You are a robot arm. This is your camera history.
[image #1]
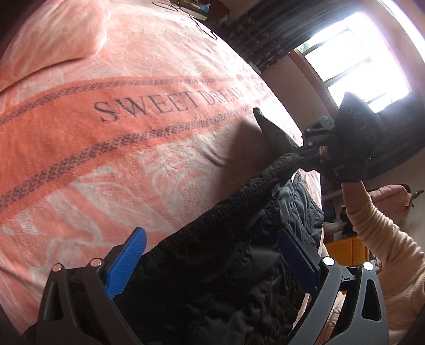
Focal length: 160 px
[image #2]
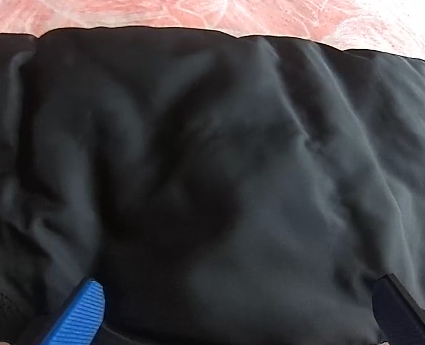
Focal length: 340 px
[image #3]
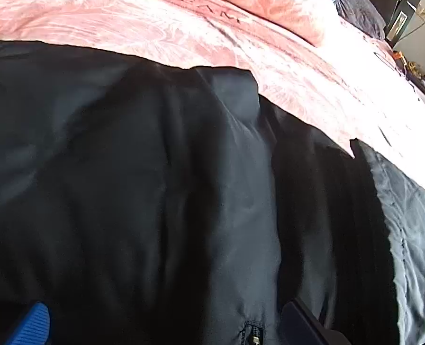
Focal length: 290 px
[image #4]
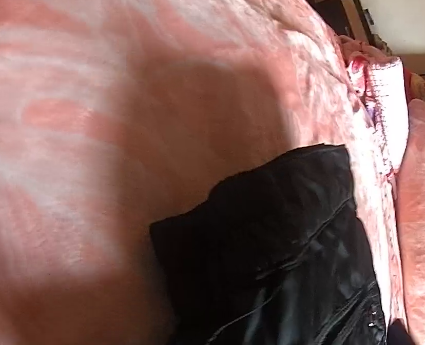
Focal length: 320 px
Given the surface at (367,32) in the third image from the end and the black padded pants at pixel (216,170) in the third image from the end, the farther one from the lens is the surface at (367,32) in the third image from the end.
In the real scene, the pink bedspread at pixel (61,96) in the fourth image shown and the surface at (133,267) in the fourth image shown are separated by 6.5 cm, point to point.
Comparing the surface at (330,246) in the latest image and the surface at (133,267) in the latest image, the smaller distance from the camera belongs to the surface at (133,267) in the latest image.
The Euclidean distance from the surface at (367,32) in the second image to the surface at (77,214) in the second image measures 32.9 cm.
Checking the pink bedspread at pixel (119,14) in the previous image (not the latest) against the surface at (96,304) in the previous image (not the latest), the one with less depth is the surface at (96,304) in the previous image (not the latest).
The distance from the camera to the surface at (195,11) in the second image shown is 26.5 cm.
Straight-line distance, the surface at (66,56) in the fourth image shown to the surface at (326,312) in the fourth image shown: 14.9 cm.
